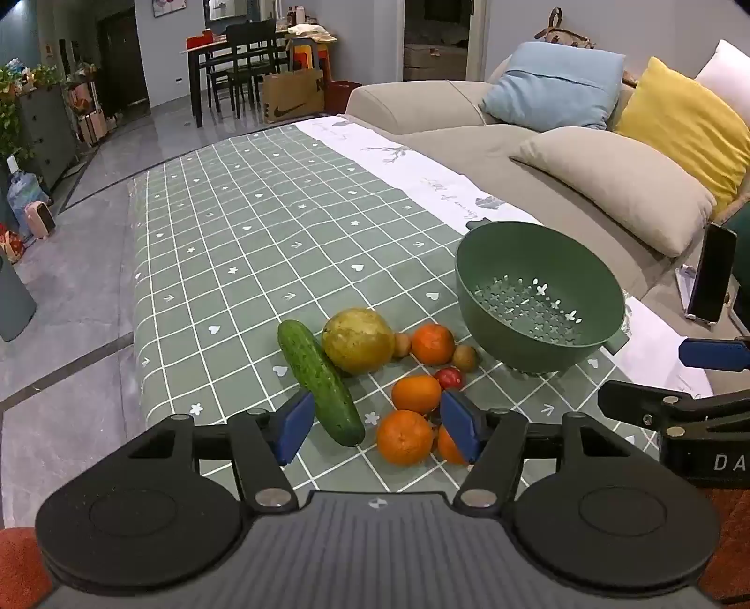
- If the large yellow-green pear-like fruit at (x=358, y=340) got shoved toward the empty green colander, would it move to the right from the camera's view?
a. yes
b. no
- a.
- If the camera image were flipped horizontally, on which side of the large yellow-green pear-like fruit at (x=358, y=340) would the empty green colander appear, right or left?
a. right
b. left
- b.
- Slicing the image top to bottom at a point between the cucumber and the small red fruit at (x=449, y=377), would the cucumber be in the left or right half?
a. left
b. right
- a.
